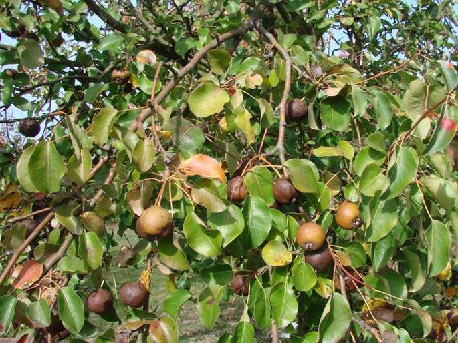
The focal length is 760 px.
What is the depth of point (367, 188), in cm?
83.0
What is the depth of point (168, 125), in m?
0.88
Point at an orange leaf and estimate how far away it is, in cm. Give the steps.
Location: (202, 167)
Opposite edges: (181, 163), (223, 171)
Size in pixels = sqrt((223 - 181)**2 + (171 - 163)**2) = 43 px
Actual size ~ 4.5 cm
Depth = focal length * actual size / size in pixels = 760 * 4.5 / 43 = 79.5 cm
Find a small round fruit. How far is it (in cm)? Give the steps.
Location: (154, 223)
Opposite edges: (137, 231), (171, 215)
Size in pixels = sqrt((171 - 137)**2 + (231 - 215)**2) = 38 px
Actual size ~ 3.9 cm
Depth = focal length * actual size / size in pixels = 760 * 3.9 / 38 = 78.0 cm
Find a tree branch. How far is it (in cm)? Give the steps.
Location: (284, 96)
Opposite edges: (259, 20), (287, 175)
Size in pixels = sqrt((287 - 259)**2 + (175 - 20)**2) = 158 px
Actual size ~ 19.2 cm
Depth = focal length * actual size / size in pixels = 760 * 19.2 / 158 = 92.4 cm
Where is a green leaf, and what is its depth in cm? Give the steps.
Location: (437, 247)
Opposite edges: (436, 274), (438, 220)
Size in pixels = sqrt((438 - 436)**2 + (274 - 220)**2) = 54 px
Actual size ~ 5.9 cm
Depth = focal length * actual size / size in pixels = 760 * 5.9 / 54 = 83.0 cm
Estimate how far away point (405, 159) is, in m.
0.79
